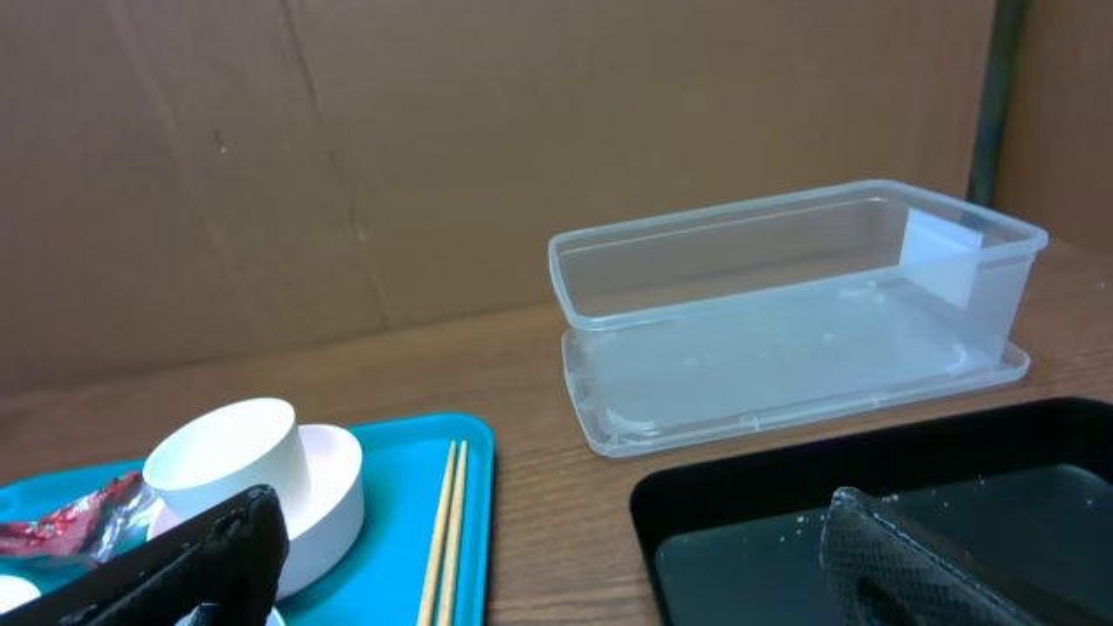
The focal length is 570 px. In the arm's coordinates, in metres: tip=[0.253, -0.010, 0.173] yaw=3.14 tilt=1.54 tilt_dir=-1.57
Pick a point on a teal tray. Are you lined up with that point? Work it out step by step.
Teal tray: pixel (369, 590)
Going straight down, the gripper lands: below the picture
Gap right in the picture ~ -0.134 m
Gap up in the picture ~ 0.144 m
Picture right, in the arm's axes = (cos(yaw), sin(yaw)) = (cos(3.14), sin(3.14)) = (-1.000, 0.002)
Picture up, in the arm's axes = (-sin(yaw), cos(yaw)) = (-0.002, -1.000)
Move = gap right * picture right + gap up * picture up = -0.134 * (-1.000, 0.002) + 0.144 * (-0.002, -1.000) = (0.134, -0.144) m
New position = tip + move = (0.253, -0.010) + (0.134, -0.144) = (0.387, -0.154) m
Distance to move = sqrt(0.134**2 + (-0.144)**2) = 0.197 m
Lined up (within 0.02 m)? 0.197 >= 0.02, so no
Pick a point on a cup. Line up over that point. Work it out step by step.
Cup: pixel (195, 461)
Going straight down, the gripper lands: below the picture
Gap right in the picture ~ -0.222 m
Gap up in the picture ~ 0.176 m
Picture right, in the arm's axes = (cos(yaw), sin(yaw)) = (cos(3.14), sin(3.14)) = (-1.000, 0.002)
Picture up, in the arm's axes = (-sin(yaw), cos(yaw)) = (-0.002, -1.000)
Move = gap right * picture right + gap up * picture up = -0.222 * (-1.000, 0.002) + 0.176 * (-0.002, -1.000) = (0.222, -0.176) m
New position = tip + move = (0.253, -0.010) + (0.222, -0.176) = (0.475, -0.186) m
Distance to move = sqrt(0.222**2 + (-0.176)**2) = 0.283 m
Lined up before moving (within 0.02 m)? 0.283 >= 0.02, so no
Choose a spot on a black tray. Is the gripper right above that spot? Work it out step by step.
Black tray: pixel (999, 475)
Going straight down, the gripper lands: below the picture
Gap right in the picture ~ 0.229 m
Gap up in the picture ~ 0.178 m
Picture right, in the arm's axes = (cos(yaw), sin(yaw)) = (cos(3.14), sin(3.14)) = (-1.000, 0.002)
Picture up, in the arm's axes = (-sin(yaw), cos(yaw)) = (-0.002, -1.000)
Move = gap right * picture right + gap up * picture up = 0.229 * (-1.000, 0.002) + 0.178 * (-0.002, -1.000) = (-0.229, -0.178) m
New position = tip + move = (0.253, -0.010) + (-0.229, -0.178) = (0.024, -0.188) m
Distance to move = sqrt((-0.229)**2 + (-0.178)**2) = 0.290 m
Lined up (within 0.02 m)? 0.290 >= 0.02, so no
